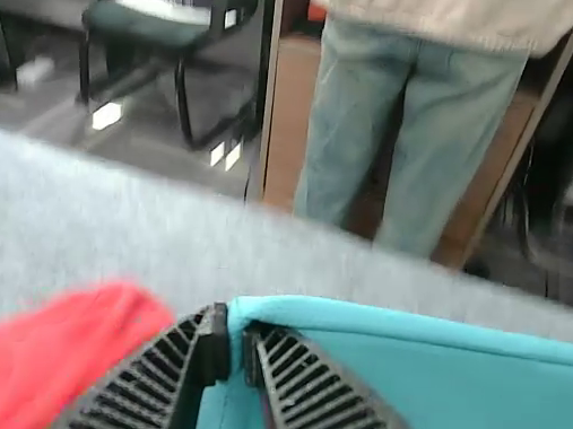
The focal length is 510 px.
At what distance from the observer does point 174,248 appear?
0.393m

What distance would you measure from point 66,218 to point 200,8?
145.1 centimetres

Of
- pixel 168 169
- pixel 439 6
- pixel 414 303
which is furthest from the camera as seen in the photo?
pixel 168 169

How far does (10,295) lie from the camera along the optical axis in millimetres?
338

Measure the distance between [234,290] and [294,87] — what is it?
0.865 m

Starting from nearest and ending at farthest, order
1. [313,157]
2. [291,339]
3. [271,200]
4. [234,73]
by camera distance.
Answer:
1. [291,339]
2. [313,157]
3. [271,200]
4. [234,73]

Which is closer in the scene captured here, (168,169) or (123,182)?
(123,182)

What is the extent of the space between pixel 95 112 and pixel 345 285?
173.1 cm

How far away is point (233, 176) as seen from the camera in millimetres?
1706

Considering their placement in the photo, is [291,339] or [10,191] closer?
[291,339]

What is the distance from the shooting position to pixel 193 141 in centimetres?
181.6

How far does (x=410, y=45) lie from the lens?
2.694ft

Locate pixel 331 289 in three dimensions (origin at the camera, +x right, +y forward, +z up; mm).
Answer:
(33, 382, -56)

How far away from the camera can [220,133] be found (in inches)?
73.57

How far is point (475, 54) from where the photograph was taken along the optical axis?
30.52 inches

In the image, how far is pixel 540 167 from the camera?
1.420 m

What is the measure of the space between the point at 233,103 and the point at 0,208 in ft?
5.503

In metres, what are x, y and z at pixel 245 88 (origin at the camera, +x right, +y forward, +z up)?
(-0.166, 2.102, 0.511)

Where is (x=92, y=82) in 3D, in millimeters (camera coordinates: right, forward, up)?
(-764, 2006, 517)

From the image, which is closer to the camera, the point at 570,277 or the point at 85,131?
the point at 570,277

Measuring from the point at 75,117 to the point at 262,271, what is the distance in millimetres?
1686

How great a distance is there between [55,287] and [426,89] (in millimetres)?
675

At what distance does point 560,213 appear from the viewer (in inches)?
57.06
